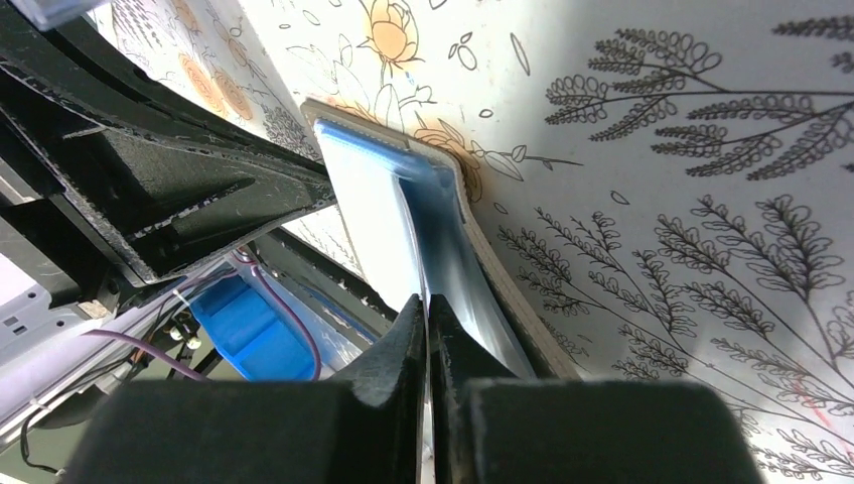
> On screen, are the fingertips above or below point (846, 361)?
above
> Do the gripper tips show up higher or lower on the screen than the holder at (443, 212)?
lower
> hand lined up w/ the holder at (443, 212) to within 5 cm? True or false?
true
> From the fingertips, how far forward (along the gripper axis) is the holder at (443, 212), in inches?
0.5 in
